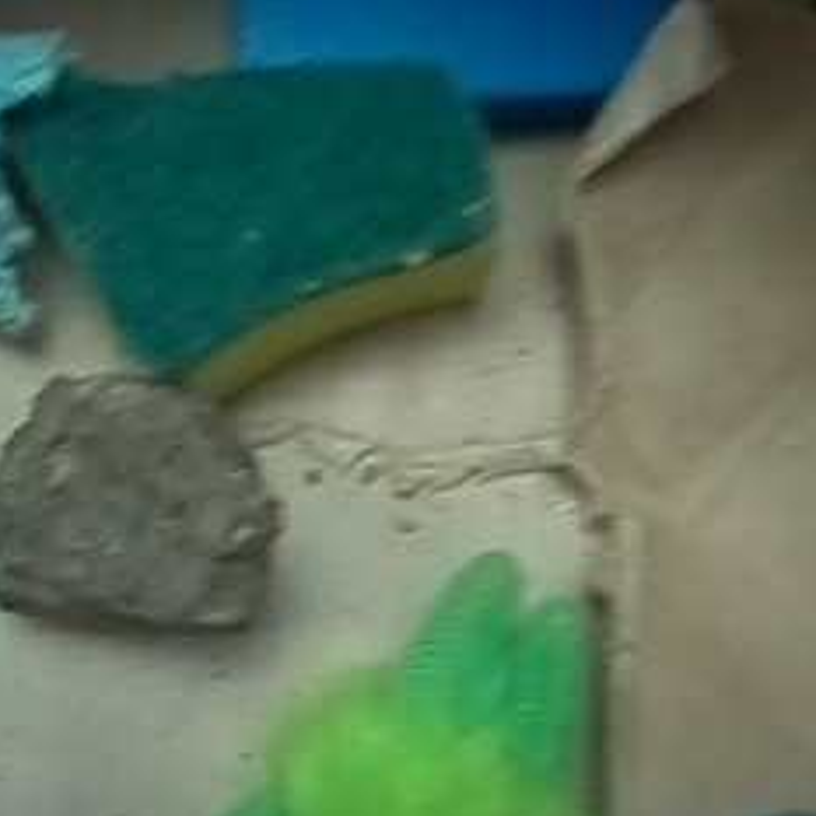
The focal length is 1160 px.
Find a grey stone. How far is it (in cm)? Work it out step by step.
Position in the image: (124, 509)
Endpoints: (113, 618), (134, 381)
Span in pixels = sqrt((134 - 113)^2 + (618 - 381)^2) = 238 px
True span: about 3.0 cm
Distance from the camera = focal length * true span / span in pixels = 1160 * 3.0 / 238 = 14.6 cm
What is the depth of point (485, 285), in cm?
17.6
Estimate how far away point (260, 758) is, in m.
0.16
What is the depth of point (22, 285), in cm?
16.5
